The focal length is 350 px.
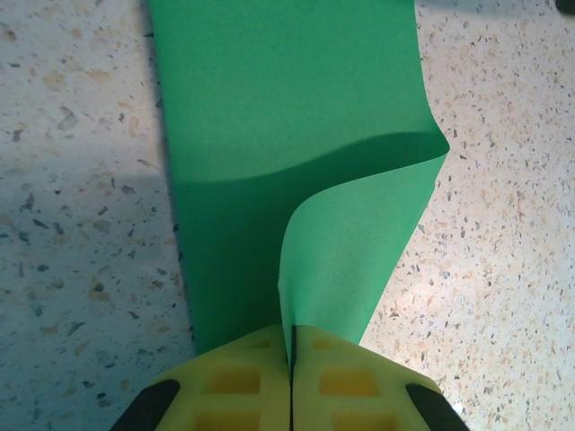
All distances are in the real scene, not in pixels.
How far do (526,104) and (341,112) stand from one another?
109 mm

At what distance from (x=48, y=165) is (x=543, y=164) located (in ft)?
0.65

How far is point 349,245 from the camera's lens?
10.7cm

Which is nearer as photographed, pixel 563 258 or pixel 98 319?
pixel 98 319

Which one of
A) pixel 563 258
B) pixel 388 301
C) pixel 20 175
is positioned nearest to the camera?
pixel 20 175

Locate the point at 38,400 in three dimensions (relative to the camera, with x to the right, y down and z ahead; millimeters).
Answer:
(-53, 40, 74)

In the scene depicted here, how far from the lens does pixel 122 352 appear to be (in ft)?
0.27

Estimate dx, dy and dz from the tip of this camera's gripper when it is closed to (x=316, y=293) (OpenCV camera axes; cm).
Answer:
(0.7, -1.1, 1.0)

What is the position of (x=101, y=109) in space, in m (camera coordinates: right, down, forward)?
(-0.043, -0.025, 0.081)

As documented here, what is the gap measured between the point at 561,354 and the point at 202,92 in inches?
8.06

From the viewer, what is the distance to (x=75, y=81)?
0.257 feet

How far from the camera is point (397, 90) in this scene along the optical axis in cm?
12.2

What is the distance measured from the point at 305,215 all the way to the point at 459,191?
7.4 cm

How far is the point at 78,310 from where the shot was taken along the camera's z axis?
78 mm

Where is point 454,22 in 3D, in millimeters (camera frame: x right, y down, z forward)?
(67, -77, 139)

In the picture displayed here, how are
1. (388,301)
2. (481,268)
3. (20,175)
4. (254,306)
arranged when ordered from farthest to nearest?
(481,268) → (388,301) → (254,306) → (20,175)

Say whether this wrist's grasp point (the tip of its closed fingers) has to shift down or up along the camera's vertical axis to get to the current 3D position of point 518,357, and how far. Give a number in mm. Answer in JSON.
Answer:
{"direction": "down", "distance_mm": 30}

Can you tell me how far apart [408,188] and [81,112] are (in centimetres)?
9.8

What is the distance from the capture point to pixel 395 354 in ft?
0.40

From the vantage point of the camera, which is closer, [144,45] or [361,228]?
[144,45]

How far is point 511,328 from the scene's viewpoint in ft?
0.50

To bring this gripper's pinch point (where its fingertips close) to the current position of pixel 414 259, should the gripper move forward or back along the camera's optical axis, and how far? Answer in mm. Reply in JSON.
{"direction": "forward", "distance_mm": 33}

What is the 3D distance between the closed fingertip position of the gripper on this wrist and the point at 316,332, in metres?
0.01

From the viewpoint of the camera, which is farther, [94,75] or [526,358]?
[526,358]

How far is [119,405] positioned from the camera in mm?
82

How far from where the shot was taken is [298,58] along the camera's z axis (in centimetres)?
10.4

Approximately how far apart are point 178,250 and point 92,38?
2.11 inches
